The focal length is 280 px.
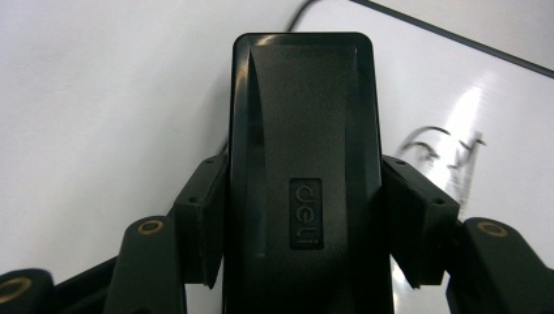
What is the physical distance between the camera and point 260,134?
0.081 meters

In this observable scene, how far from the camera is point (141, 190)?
125 millimetres

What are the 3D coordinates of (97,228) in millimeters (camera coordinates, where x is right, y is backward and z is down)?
(-78, -122, 31)

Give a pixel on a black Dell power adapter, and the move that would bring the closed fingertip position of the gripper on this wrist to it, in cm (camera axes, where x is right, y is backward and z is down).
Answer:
[303,172], offset (-0.3, 3.4, -0.2)

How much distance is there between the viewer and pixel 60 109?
13.6 cm

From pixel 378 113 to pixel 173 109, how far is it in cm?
9.3

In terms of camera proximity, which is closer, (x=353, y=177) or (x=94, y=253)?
(x=353, y=177)

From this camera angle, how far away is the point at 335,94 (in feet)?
0.274

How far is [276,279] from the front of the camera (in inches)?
2.82

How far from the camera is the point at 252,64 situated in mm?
86

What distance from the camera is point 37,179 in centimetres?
12.8

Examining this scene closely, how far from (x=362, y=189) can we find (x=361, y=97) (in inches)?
1.07

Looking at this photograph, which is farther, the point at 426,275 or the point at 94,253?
the point at 94,253

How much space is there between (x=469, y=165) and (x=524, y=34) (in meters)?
0.072

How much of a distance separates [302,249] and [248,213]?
0.017 metres

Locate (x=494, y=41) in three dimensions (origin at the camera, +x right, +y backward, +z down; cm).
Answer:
(10.2, -13.1, -5.4)

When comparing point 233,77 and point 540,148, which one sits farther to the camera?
point 540,148

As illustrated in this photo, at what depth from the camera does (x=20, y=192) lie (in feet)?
0.419
